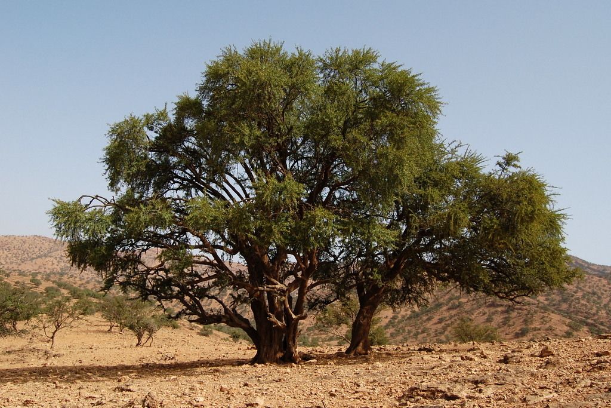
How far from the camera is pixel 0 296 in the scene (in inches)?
1038

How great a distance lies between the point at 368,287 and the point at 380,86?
7.38m

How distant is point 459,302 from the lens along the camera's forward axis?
4888 centimetres

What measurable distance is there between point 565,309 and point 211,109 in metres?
39.9

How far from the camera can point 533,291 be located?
675 inches

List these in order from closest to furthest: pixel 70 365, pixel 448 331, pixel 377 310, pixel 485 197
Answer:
pixel 485 197, pixel 70 365, pixel 377 310, pixel 448 331

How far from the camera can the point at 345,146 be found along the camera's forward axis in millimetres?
14047

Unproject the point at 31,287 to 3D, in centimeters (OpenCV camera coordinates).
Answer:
(-2381, 726, 4272)

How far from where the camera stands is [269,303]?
15969 mm

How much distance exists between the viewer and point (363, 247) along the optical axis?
15.4 m

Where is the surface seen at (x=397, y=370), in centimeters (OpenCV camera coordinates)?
(205, 373, 1102)

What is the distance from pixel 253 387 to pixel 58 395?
394cm

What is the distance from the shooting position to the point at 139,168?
15031 mm

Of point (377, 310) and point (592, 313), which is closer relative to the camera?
point (377, 310)

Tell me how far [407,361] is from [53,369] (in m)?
11.4

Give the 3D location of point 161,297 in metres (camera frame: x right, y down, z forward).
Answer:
(-4.44, 2.89, 15.15)

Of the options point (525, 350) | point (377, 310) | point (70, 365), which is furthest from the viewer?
point (377, 310)

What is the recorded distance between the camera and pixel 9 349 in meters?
25.2

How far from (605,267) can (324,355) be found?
75528mm

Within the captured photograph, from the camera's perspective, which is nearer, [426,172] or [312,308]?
[426,172]

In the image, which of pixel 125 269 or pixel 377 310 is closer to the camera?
pixel 125 269

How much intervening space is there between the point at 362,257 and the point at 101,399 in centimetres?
968

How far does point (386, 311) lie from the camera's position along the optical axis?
54188 mm
